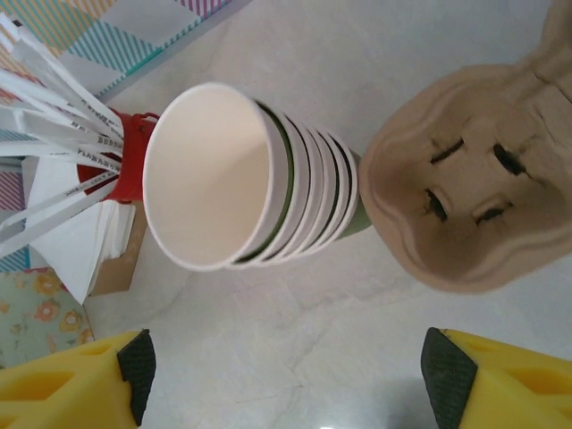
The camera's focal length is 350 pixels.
What do the fingertips have to move, sideways, up/down and forward/back, to reach the takeout coffee at (x=206, y=174)?
left 1.8 inches, up 0.2 inches, forward 4.9 inches
fingertips to the pulp carrier at (x=465, y=188), forward component along the gripper's axis only?
~5.3 inches
Looking at the image, does the pulp carrier at (x=465, y=188) sit to the right of the end effector? Write 1 for yes and 0 for no.
1
